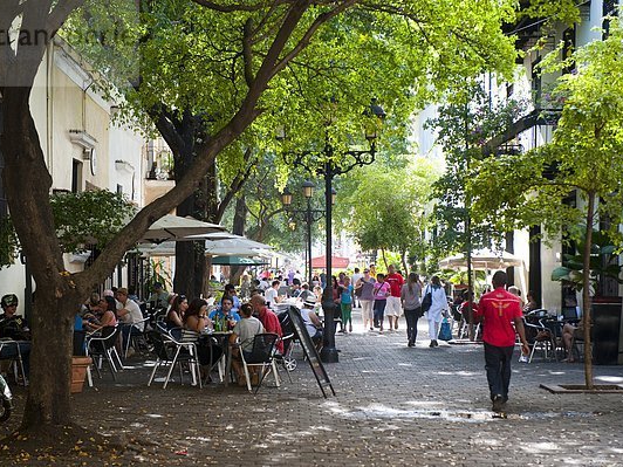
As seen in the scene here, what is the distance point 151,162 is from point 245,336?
953 inches

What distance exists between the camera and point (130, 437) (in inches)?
427

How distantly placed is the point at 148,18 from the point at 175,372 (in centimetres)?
573

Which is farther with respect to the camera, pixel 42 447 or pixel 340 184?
pixel 340 184

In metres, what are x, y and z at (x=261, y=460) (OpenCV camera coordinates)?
(-0.43, 1.95, 9.70)

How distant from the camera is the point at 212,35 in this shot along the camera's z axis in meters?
18.3

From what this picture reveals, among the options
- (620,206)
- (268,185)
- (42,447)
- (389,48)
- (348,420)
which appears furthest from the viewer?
(268,185)

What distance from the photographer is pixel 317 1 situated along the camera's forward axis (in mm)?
12391

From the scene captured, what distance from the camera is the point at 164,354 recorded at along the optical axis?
1625 cm

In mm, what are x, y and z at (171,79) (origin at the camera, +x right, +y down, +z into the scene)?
(-2373, -2622, 19192)

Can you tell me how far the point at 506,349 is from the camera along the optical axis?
13.8 metres

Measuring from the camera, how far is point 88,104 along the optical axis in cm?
2637

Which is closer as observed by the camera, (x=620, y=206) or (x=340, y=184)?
(x=620, y=206)

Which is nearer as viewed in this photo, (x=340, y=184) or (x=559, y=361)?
(x=559, y=361)

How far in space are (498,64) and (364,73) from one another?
361 cm

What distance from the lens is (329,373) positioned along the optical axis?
1822 centimetres

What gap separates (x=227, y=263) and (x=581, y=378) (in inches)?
855

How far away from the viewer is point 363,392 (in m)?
15.3

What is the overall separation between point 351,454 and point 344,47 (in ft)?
32.7

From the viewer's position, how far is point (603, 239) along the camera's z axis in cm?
1996

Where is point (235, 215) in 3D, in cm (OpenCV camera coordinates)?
(-287, -67, 4301)

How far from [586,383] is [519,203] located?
8.73 feet

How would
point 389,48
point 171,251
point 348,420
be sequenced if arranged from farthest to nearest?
point 171,251, point 389,48, point 348,420
